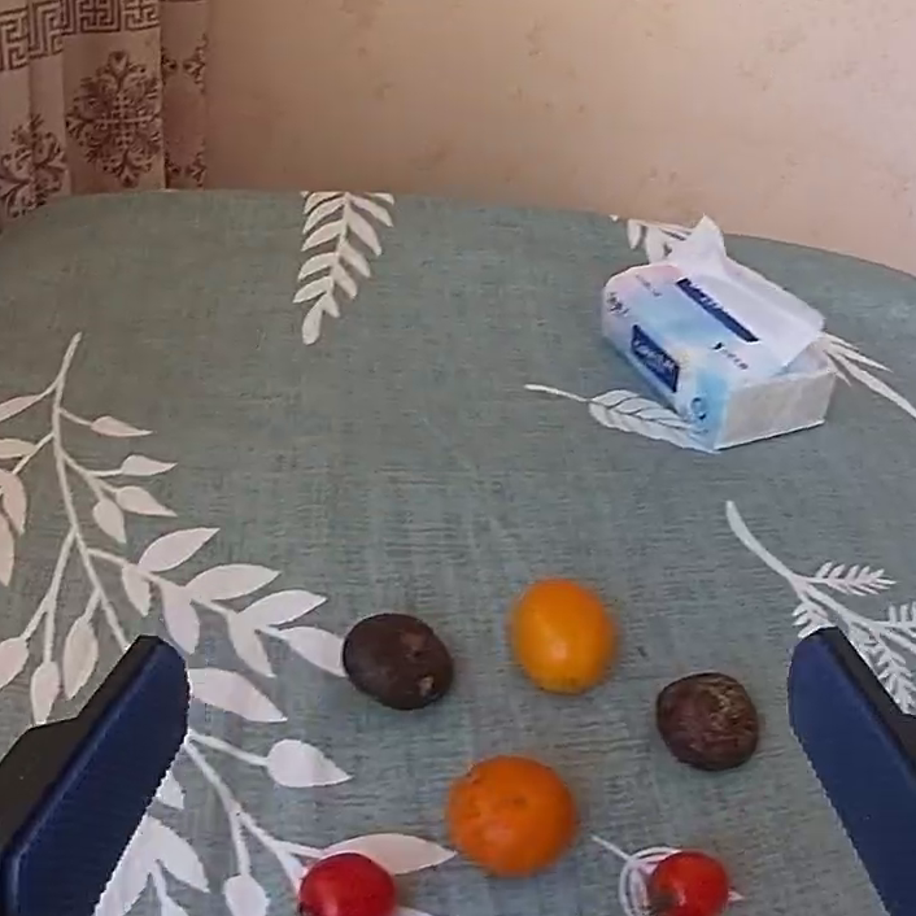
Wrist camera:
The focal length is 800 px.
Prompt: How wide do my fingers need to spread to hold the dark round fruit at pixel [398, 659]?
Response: It measures about 41 millimeters.

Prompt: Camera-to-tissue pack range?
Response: About 440 millimeters from the camera.

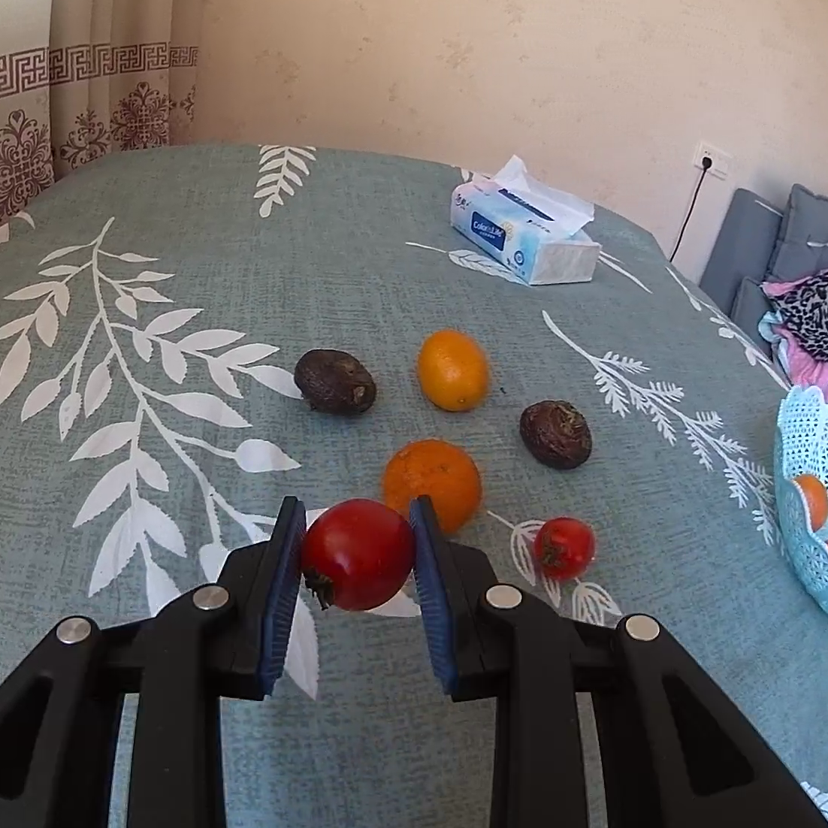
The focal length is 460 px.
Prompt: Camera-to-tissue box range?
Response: About 369 millimeters from the camera.

